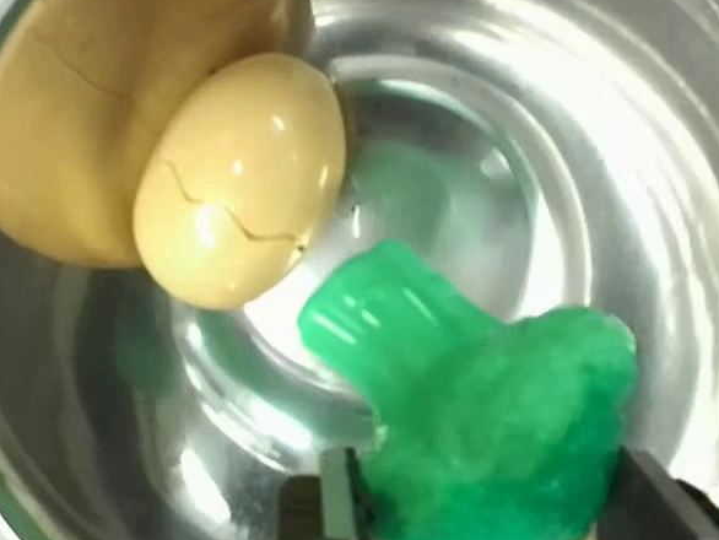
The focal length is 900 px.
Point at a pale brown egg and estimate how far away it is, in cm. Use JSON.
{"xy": [239, 185], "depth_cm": 20.1}
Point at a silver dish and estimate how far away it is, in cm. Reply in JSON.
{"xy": [637, 118], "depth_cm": 19.5}
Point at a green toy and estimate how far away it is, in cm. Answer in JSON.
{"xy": [495, 397], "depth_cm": 15.2}
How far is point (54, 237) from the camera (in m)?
0.217
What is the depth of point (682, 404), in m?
0.206
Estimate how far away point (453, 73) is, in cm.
21.6
